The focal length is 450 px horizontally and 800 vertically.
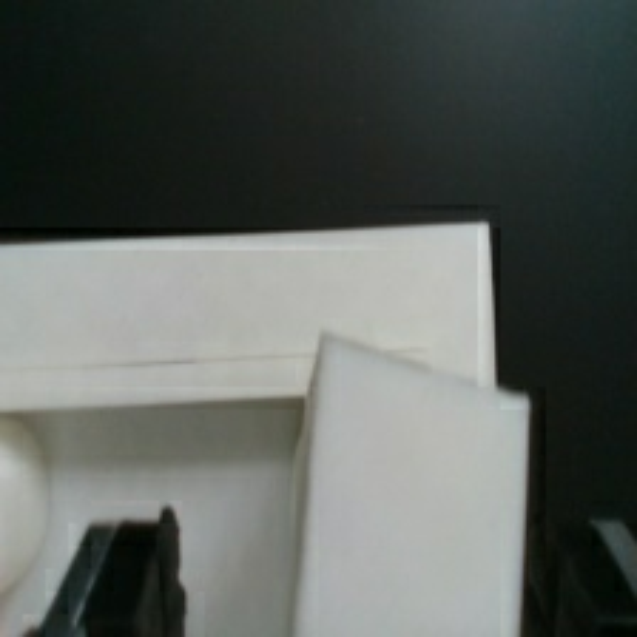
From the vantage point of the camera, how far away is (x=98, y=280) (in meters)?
0.13

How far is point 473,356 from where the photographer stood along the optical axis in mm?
132

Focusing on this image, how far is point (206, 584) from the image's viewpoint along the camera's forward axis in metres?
0.15

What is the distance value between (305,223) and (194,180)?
4.0cm

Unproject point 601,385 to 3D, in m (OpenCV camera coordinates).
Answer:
(0.102, 0.015, 0.165)

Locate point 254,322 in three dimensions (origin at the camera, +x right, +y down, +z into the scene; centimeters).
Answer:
(-2.0, 0.1, 12.8)

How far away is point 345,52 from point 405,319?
0.208ft

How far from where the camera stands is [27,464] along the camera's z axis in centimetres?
13.9

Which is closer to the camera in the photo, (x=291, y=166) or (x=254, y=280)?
(x=254, y=280)

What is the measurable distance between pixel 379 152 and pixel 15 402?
12.1 centimetres

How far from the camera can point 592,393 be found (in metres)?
0.16

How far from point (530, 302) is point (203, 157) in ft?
0.40

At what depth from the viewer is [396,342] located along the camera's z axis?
13.1 cm

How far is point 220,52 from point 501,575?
13.4 cm

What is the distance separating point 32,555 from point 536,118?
192mm

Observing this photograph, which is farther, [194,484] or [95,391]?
[194,484]

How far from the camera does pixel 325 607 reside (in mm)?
62

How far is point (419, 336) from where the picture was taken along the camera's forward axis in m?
0.13

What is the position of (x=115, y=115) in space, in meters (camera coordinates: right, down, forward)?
(-0.072, -0.039, 0.156)

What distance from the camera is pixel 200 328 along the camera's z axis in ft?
0.42

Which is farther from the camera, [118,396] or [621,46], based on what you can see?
[621,46]
